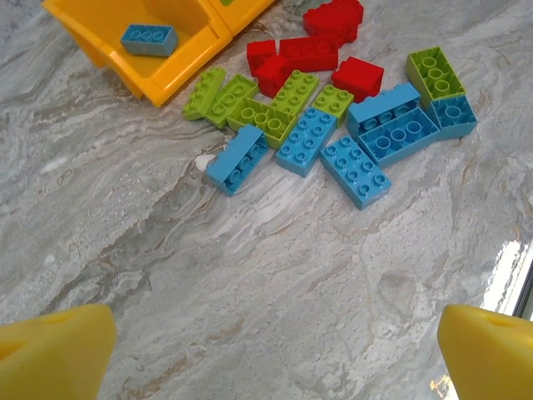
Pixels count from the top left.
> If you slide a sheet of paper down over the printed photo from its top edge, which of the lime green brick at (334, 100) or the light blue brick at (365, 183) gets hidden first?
the lime green brick
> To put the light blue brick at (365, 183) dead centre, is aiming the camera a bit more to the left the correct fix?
no
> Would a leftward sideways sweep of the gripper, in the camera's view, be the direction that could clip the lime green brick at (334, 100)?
no
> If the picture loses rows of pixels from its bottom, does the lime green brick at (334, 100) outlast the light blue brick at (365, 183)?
yes
